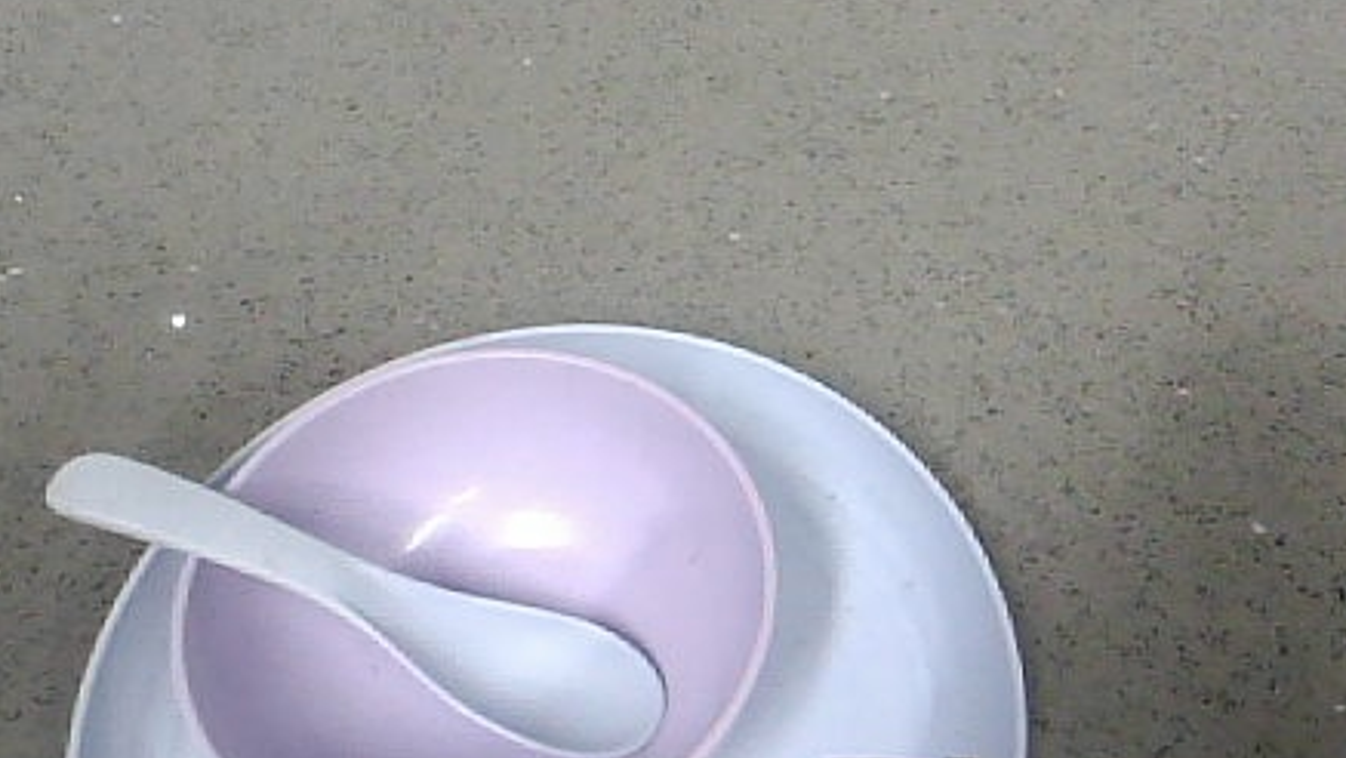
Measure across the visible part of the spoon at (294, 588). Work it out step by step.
Actual size: about 14.7 cm
Edge pixels: (46, 501), (661, 719)
Size in the image = sqrt((661 - 46)^2 + (719 - 501)^2) = 652 px
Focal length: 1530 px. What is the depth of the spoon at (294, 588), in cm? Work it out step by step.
Distance from the camera = focal length * actual size / size in the image = 1530 * 14.7 / 652 = 34.5 cm
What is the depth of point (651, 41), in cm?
53.0
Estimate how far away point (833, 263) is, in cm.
47.1
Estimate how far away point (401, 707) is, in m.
0.372
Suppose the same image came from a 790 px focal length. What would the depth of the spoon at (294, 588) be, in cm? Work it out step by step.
Distance from the camera = focal length * actual size / size in the image = 790 * 14.7 / 652 = 17.8 cm
